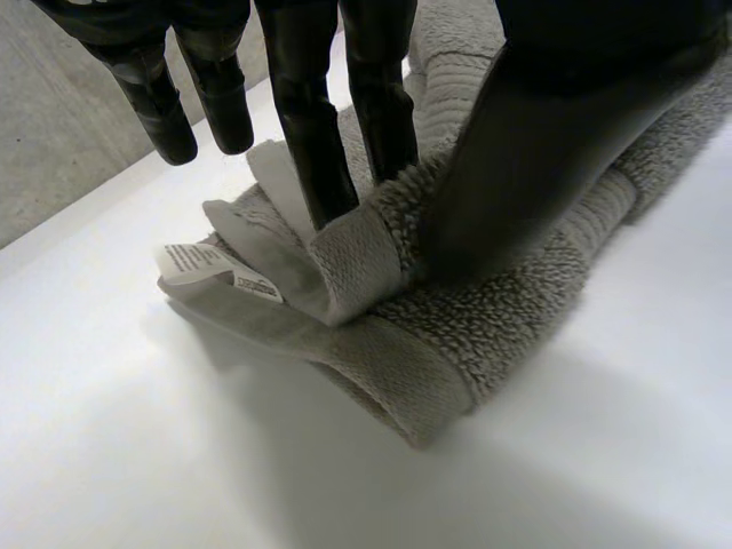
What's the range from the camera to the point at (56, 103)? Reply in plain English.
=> The camera sees the point at (56, 103) at a depth of 21.2 in.
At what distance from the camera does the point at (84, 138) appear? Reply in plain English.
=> The point at (84, 138) has a depth from the camera of 22.2 in.
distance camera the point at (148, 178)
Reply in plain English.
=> From the viewpoint of this photo, the point at (148, 178) is 19.9 in away.
